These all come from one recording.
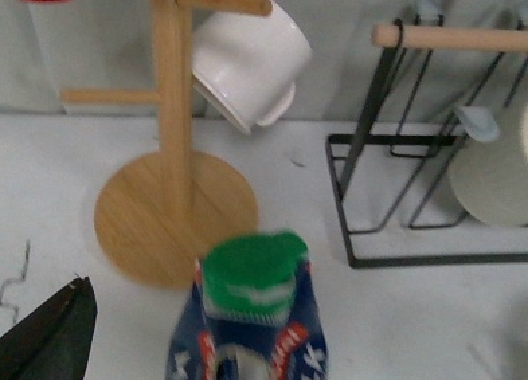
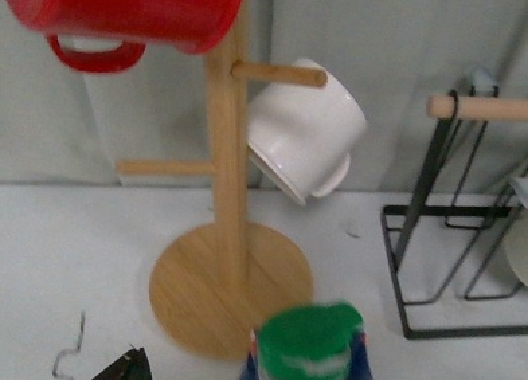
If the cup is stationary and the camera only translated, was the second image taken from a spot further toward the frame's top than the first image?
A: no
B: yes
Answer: B
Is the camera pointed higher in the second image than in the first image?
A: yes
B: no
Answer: A
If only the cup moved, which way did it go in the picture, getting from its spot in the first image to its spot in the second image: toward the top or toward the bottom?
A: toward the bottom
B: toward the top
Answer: A
